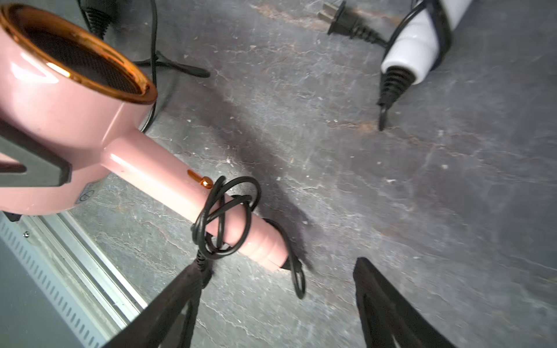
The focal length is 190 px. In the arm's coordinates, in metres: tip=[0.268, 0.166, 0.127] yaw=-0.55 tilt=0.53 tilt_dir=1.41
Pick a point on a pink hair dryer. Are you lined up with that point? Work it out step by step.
Pink hair dryer: at (78, 97)
Going straight down, the gripper lands at: (299, 221)
Offset right in the image ~ -0.105 m
Offset up in the image ~ 0.085 m
Image right, in the arm's axes = (cos(yaw), sin(yaw)) = (cos(-0.55), sin(-0.55)) = (0.853, -0.523)
Image up, in the arm's axes = (-sin(yaw), cos(yaw)) = (0.523, 0.853)
Move = offset right * image right + offset up * image up = -0.105 * (0.853, -0.523) + 0.085 * (0.523, 0.853) = (-0.045, 0.127) m
New position = tip + move = (0.268, 0.166) + (-0.045, 0.127) = (0.223, 0.293) m
Distance to move = sqrt((-0.045)**2 + 0.127**2) = 0.135 m
Lined up (within 0.02 m)? 0.135 >= 0.02, so no
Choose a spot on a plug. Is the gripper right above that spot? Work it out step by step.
Plug: at (347, 25)
Going straight down, the gripper lands at: (299, 221)
Offset right in the image ~ 0.047 m
Offset up in the image ~ 0.180 m
Image right, in the arm's axes = (cos(yaw), sin(yaw)) = (cos(-0.55), sin(-0.55)) = (0.853, -0.523)
Image up, in the arm's axes = (-sin(yaw), cos(yaw)) = (0.523, 0.853)
Move = offset right * image right + offset up * image up = 0.047 * (0.853, -0.523) + 0.180 * (0.523, 0.853) = (0.134, 0.129) m
New position = tip + move = (0.268, 0.166) + (0.134, 0.129) = (0.402, 0.295) m
Distance to move = sqrt(0.134**2 + 0.129**2) = 0.186 m
Lined up (within 0.02 m)? 0.186 >= 0.02, so no
